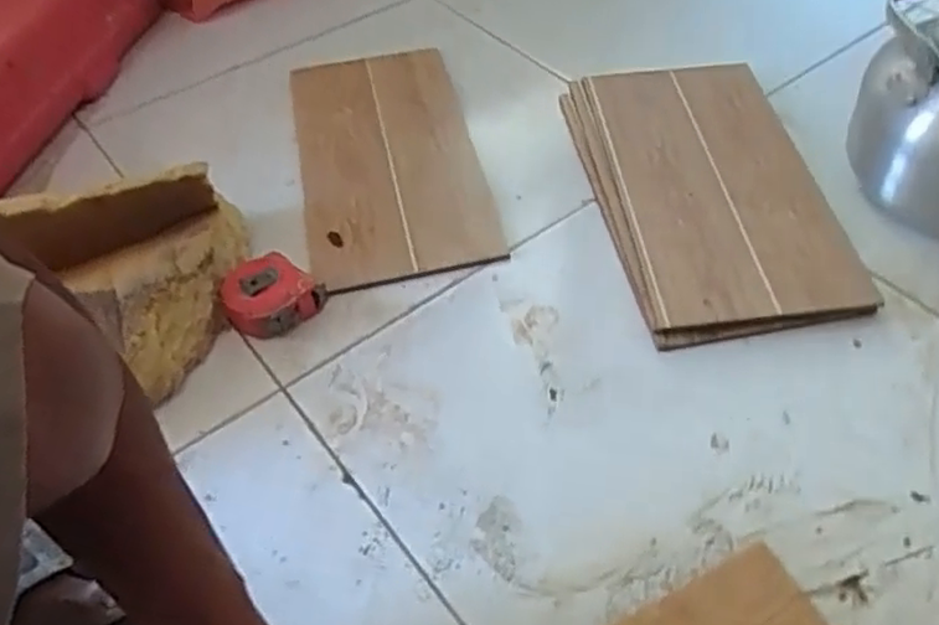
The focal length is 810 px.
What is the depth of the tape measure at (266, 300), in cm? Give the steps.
Edge pixels: (228, 321), (306, 272)
Real span ≈ 8.5 cm
Apparent span = √((306 − 228)² + (321 − 272)²) = 92 px
Distance = focal length × real span ÷ apparent span = 810 × 8.5 ÷ 92 = 74.8 cm
